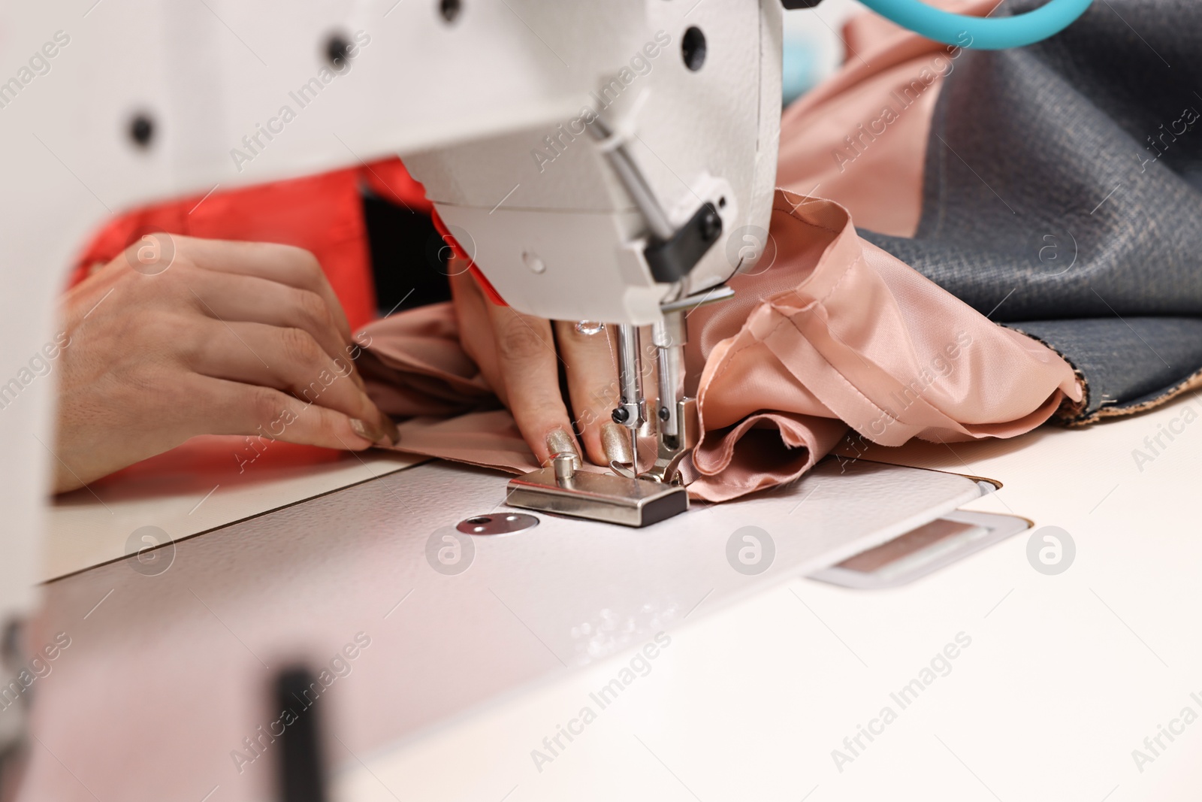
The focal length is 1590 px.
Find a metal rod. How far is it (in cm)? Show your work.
Pixel: (670, 370)
Opposite edges: (668, 437), (671, 312)
Span in pixels = √((671 − 668)² + (437 − 312)²) = 125 px
True span ≈ 4.8 cm
Depth = focal length × true span / span in pixels = 1590 × 4.8 / 125 = 61.1 cm
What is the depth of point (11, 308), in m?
0.459
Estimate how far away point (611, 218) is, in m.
0.550
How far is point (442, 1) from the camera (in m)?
0.513
